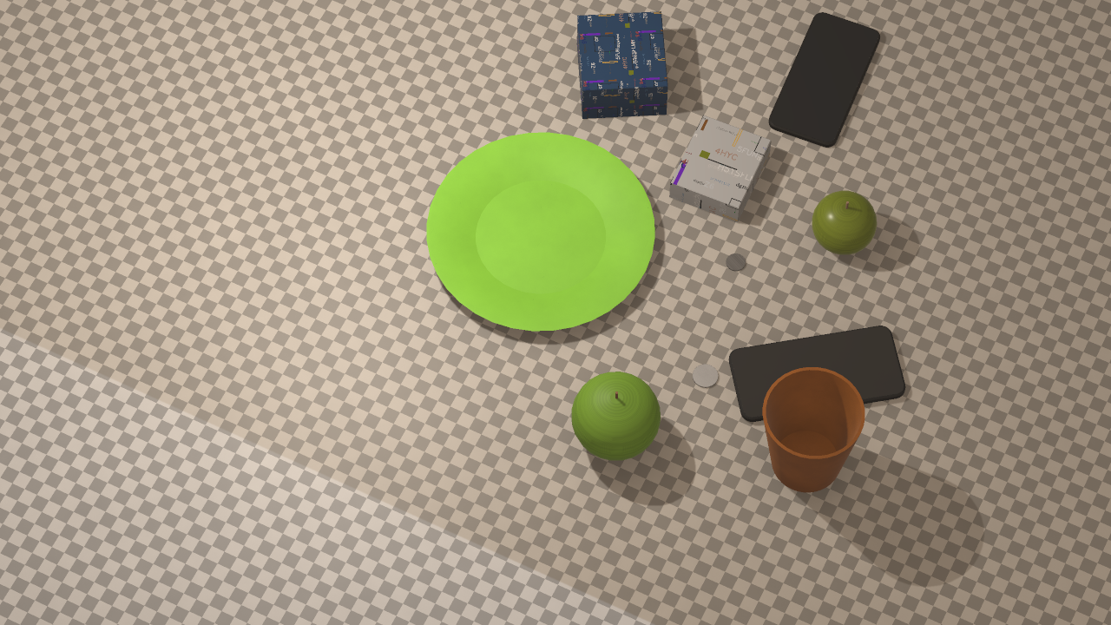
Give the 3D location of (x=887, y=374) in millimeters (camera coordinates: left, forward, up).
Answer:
(-310, 2902, -58)

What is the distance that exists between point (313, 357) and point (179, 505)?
0.193 meters

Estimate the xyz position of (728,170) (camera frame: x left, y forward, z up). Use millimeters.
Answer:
(-166, 2983, 136)

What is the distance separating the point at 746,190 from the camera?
2.973 meters

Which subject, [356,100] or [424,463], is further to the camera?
[356,100]

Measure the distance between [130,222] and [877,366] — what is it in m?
0.729

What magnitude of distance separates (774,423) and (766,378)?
0.247 ft

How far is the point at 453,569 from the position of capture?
9.249 ft

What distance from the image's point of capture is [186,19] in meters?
3.101

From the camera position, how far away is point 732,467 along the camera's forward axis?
286.7 centimetres

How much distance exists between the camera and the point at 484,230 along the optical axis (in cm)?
298.1

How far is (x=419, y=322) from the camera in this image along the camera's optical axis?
2939mm

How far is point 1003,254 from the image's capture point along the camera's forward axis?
9.750ft

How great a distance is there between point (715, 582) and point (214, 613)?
0.453 meters

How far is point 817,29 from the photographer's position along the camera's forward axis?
10.117 ft
